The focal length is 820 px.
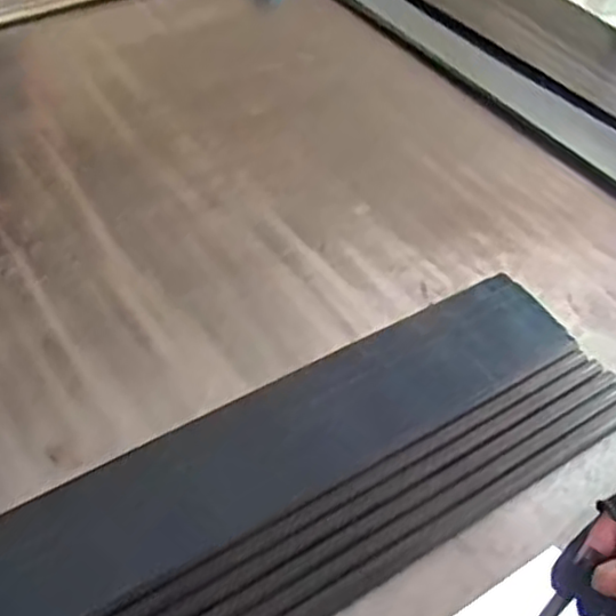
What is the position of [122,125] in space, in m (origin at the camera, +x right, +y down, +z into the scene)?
(-0.232, -0.229, 1.058)

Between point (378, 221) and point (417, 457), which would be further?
point (378, 221)

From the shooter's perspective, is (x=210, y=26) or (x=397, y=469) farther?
(x=210, y=26)

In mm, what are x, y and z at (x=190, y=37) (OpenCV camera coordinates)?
(-169, -391, 1218)

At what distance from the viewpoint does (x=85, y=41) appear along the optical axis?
1.189 metres

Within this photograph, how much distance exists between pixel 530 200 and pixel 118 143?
50.4cm

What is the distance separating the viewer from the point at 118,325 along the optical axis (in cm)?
82.3

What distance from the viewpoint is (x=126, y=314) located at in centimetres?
83.3

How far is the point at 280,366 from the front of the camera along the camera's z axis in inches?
30.50

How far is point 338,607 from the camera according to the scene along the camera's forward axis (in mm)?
626

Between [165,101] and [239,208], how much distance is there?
0.778ft

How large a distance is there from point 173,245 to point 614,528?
1.933 ft

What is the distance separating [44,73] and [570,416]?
2.670 feet

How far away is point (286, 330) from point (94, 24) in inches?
26.34

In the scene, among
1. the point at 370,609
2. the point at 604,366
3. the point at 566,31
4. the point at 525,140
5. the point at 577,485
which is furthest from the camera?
the point at 566,31

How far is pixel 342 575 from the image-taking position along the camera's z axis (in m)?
0.639

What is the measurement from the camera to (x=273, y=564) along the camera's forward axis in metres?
0.641

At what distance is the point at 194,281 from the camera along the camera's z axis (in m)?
0.859

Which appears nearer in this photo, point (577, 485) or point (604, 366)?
point (577, 485)

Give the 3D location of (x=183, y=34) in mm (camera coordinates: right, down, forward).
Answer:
(-180, -396, 1223)

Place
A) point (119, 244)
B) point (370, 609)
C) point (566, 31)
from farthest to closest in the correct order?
1. point (566, 31)
2. point (119, 244)
3. point (370, 609)

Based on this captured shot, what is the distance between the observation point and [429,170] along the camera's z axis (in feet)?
3.298

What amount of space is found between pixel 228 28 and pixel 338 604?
89.7 centimetres
